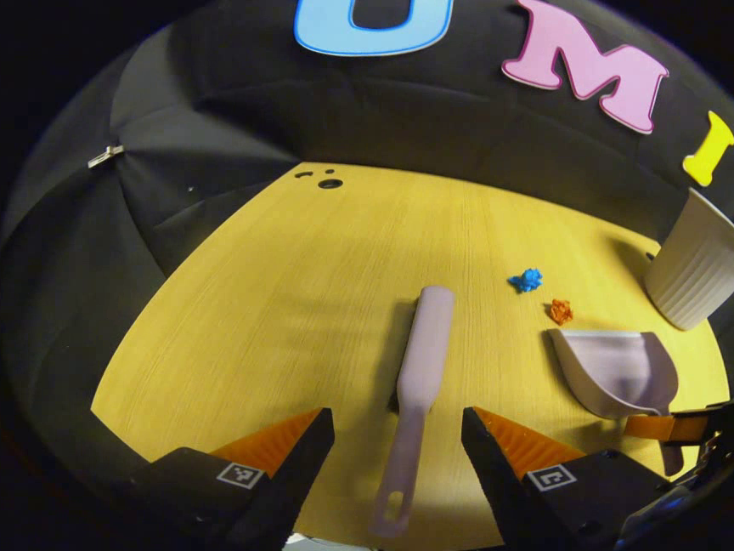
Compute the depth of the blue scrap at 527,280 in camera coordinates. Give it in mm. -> 326 millimeters.
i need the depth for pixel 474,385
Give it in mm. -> 234 millimeters.
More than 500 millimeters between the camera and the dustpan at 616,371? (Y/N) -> N.
